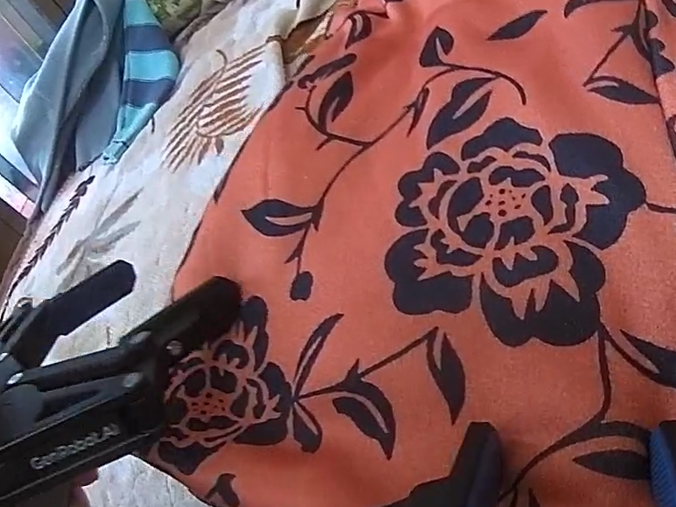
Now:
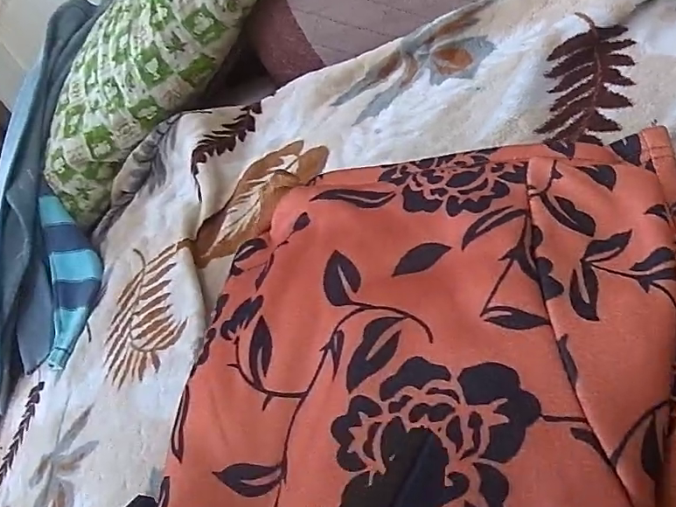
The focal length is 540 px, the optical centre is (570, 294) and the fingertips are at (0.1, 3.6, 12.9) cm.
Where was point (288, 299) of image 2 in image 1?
[378, 66]
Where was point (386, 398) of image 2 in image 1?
[468, 157]
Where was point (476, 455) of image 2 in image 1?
[569, 233]
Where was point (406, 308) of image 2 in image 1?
[499, 68]
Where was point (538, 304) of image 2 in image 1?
[647, 81]
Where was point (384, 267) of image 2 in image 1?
[480, 32]
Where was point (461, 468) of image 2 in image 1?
[549, 243]
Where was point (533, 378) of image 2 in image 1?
[637, 159]
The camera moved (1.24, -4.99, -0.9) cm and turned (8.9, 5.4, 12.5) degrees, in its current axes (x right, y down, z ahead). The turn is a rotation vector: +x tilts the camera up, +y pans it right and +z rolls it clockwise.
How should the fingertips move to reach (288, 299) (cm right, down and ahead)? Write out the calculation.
Match in image 1: (378, 66)
Lens distortion: too large to triangulate
Depth ≈ 21.1 cm
Right of the camera ≈ -12.3 cm
Down from the camera ≈ 0.2 cm
From the fingertips = (right, down, depth) − fingertips = (-12.3, 0.2, 21.1) − (0.1, 3.6, 12.9) = (-12.4, -3.4, 8.2) cm
Would closing now pinch that exact spot? no
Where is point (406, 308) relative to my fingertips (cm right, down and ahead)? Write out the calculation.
Match in image 1: (499, 68)
Lens distortion: too large to triangulate
Depth ≈ 18.9 cm
Right of the camera ≈ -6.0 cm
Down from the camera ≈ 0.5 cm
From the fingertips = (right, down, depth) − fingertips = (-6.0, 0.5, 18.9) − (0.1, 3.6, 12.9) = (-6.1, -3.1, 6.0) cm
Would closing now pinch that exact spot? no
